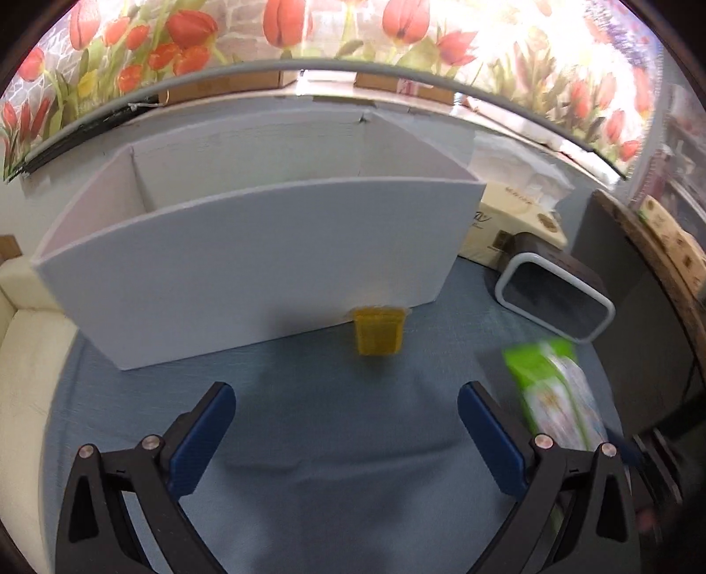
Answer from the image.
<question>I'd like to know the distance between the small yellow jelly cup at x=377, y=333 and the open white box at x=246, y=264. Round it.</question>
<answer>9 centimetres</answer>
<question>How far apart, point to point, are point x=546, y=217 and point x=157, y=348? Round it.</question>
<answer>37 centimetres</answer>
<question>If I'm looking through this camera, how far away is point x=345, y=160? Round it.</question>
<answer>29 centimetres</answer>
<question>what is the distance from camera to point x=546, y=217 minus the distance to the small yellow jelly cup at x=377, y=333
Round it.</question>
<answer>5 centimetres</answer>
<question>From where the camera sits, does the open white box at x=246, y=264 lie nearer than point x=155, y=110? Yes or no?</question>
<answer>yes</answer>
<question>How far away does point x=157, y=348 sit from the point where this was shot? Round it.</question>
<answer>15 centimetres</answer>
<question>Under 23 centimetres from the camera, the blue cloth-covered table at x=309, y=441? Yes or no?</question>
<answer>yes</answer>
